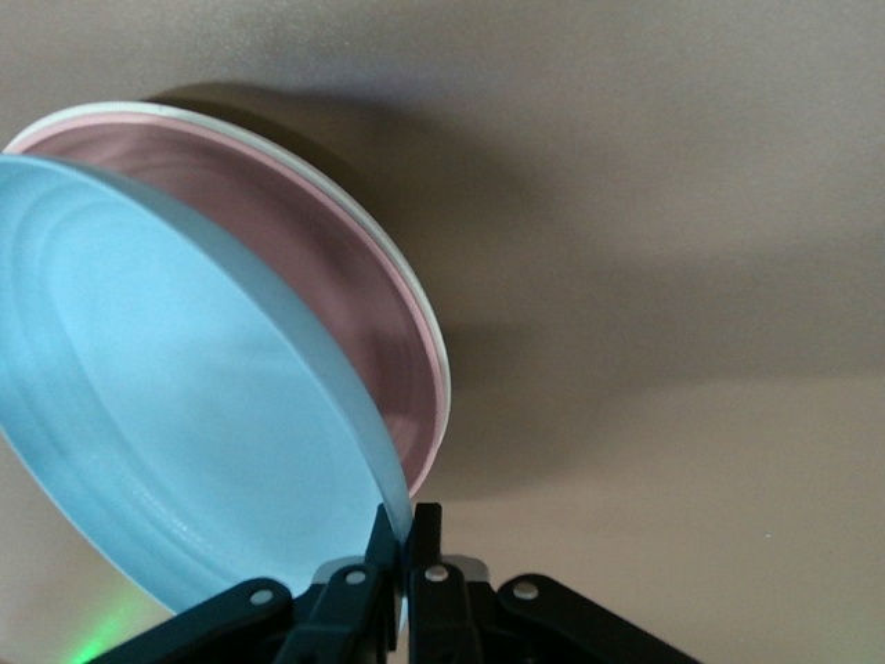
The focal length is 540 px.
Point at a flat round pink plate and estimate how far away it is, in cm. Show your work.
Position in the image: (353, 296)
Endpoints: (95, 104), (449, 404)
Span in the image = sqrt((449 - 95)^2 + (404 - 104)^2) = 464 px
Actual span ≈ 14.6 cm
Depth = focal length * actual span / span in the image = 540 * 14.6 / 464 = 17.0 cm
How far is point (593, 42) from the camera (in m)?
0.15
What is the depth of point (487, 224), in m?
0.19
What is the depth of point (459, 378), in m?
0.23
